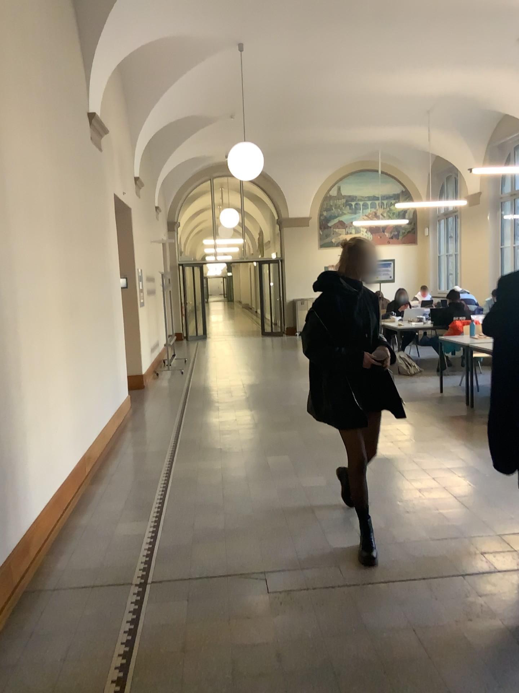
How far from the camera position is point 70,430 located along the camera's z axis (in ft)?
13.9

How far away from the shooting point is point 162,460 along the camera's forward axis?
4949mm

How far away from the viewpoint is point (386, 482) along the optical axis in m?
4.24

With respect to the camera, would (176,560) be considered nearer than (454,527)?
Yes

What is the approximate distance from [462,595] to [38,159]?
3.52 m

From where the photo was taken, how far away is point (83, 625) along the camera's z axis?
103 inches

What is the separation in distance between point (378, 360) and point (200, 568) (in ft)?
5.01

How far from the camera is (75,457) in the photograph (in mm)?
4379

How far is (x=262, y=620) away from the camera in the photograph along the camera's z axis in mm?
2617

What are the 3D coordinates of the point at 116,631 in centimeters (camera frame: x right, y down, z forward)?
(-64, 131, 258)

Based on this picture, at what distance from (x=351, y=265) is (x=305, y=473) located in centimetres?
192

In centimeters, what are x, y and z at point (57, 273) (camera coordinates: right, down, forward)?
(-142, -46, 405)

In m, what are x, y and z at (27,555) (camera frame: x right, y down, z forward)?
(-1.18, 1.10, 2.95)

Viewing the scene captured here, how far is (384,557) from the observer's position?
314 centimetres

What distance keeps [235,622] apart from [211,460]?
2.32 m

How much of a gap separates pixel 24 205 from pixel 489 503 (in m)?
3.47

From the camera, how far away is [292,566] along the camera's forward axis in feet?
10.1

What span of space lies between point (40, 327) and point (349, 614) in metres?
2.40

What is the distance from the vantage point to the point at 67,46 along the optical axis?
4594 mm
